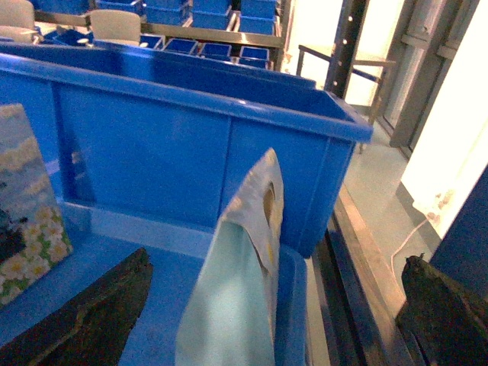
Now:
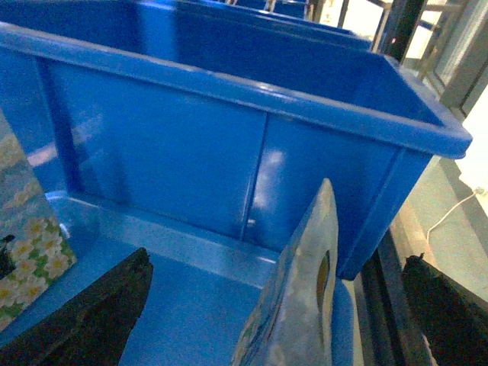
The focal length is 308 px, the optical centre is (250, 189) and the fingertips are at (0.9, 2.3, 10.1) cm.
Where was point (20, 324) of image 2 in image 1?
[27, 296]
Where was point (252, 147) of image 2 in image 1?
[221, 146]
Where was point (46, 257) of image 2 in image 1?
[49, 242]
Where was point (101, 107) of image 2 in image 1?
[101, 122]
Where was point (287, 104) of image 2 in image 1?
[245, 109]
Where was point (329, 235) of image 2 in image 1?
[273, 175]
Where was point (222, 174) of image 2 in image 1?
[198, 171]
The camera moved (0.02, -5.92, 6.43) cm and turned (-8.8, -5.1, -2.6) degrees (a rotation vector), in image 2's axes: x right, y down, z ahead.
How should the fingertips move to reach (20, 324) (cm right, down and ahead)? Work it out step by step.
Match in image 1: (27, 296)
Lens distortion: small
Corrected for the turn = (27, 296) rotated by (8.8, 5.1, 2.6) degrees = (70, 232)
Parallax in y = 232 − 324 = -92 px
Pixels from centre = 232 − 189 = 43 px
Depth = (focal length × move down − pixels from centre × move ahead) / parallax = (308 × (-5.92) − 43 × 6.43) / (-92) = (-1823.36 − 276.49) / (-92) = -2099.85 / (-92) = 22.8 cm
Right of the camera ≈ -17.2 cm
Down from the camera ≈ 10.1 cm
From the fingertips = (right, down, depth) − fingertips = (-17.2, 10.1, 22.8) − (0.9, 2.3, 10.1) = (-18.1, 7.8, 12.7) cm
Between the fingers? no
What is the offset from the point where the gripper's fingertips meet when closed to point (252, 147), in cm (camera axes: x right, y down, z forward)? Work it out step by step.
Match in image 1: (221, 146)
Lens distortion: small
Corrected for the turn = (221, 146) rotated by (8.8, 5.1, 2.6) degrees = (251, 96)
Parallax in y = 96 − 147 = -51 px
Pixels from centre = 96 − 189 = -93 px
Depth = (focal length × move down − pixels from centre × move ahead) / parallax = (308 × (-5.92) − (-93) × 6.43) / (-51) = (-1823.36 − (-597.99)) / (-51) = -1225.37 / (-51) = 24.0 cm
Right of the camera = (x − centre x) × depth / focal length = (252 − 250) × 24.0 / 308 = 0.2 cm
Down from the camera = (y − centre y) × depth / focal length = (147 − 189) × 24.0 / 308 = -3.3 cm
From the fingertips = (right, down, depth) − fingertips = (0.2, -3.3, 24.0) − (0.9, 2.3, 10.1) = (-0.7, -5.6, 13.9) cm
Between the fingers? no
